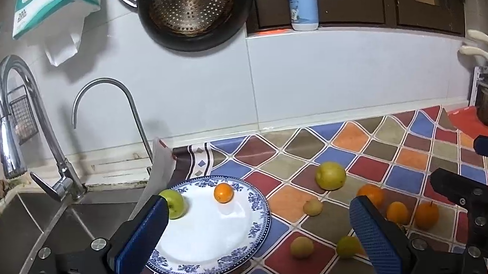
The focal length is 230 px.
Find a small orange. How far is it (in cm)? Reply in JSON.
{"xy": [223, 192], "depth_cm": 35.8}
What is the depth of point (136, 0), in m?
0.352
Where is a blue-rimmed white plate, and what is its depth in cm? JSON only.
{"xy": [224, 269], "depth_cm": 23.9}
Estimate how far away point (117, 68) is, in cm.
41.5
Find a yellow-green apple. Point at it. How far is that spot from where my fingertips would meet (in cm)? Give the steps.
Where the fingertips would meet: at (258, 192), depth: about 13.1 cm
Yellow-green apple: at (331, 175), depth: about 34.3 cm
Ahead = object depth - fingertip depth = 34.3 - 13.1 = 21.2 cm
Right of the fingertips: about 11.5 cm
Down from the fingertips: about 3.2 cm
Distance = sqrt(ahead^2 + right^2 + down^2) = sqrt(21.2^2 + 11.5^2 + 3.2^2) = 24.3 cm
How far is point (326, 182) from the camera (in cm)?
34.6
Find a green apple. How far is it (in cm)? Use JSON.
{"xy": [174, 203], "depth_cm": 32.8}
